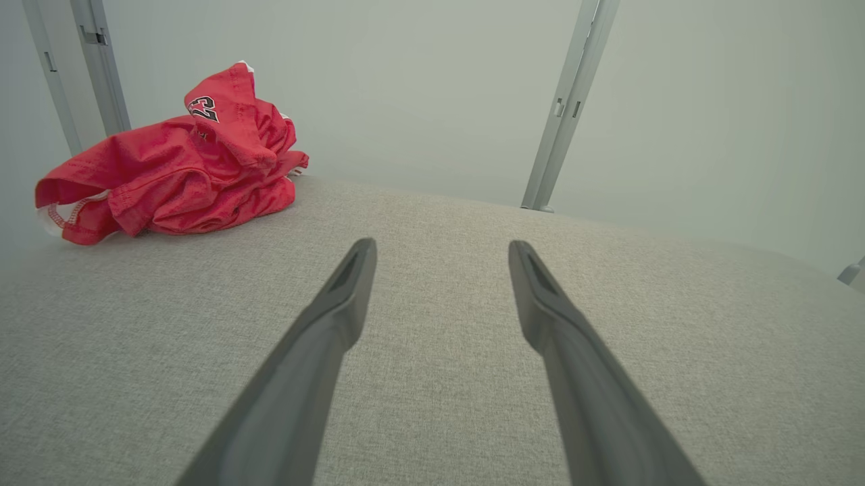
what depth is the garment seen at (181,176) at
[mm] 284 millimeters
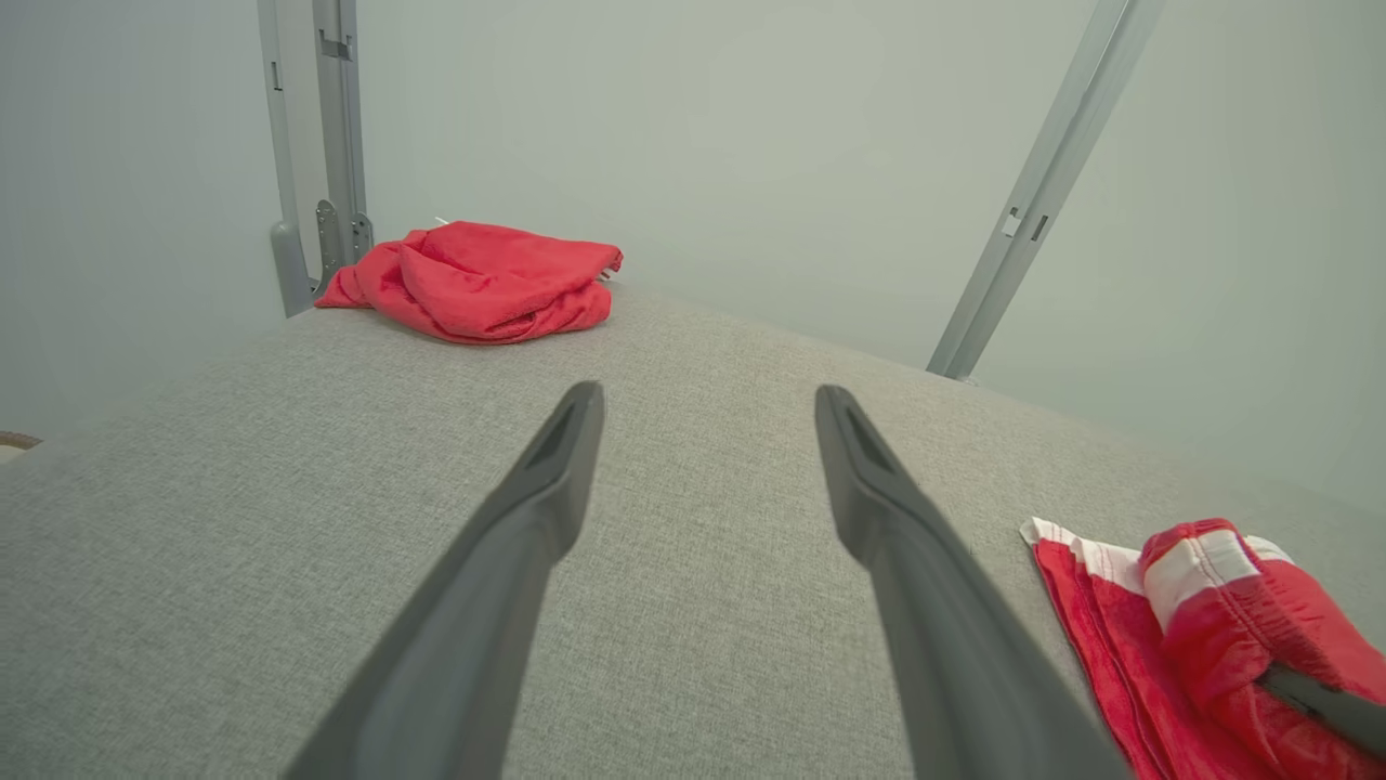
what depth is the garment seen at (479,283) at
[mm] 378 millimeters
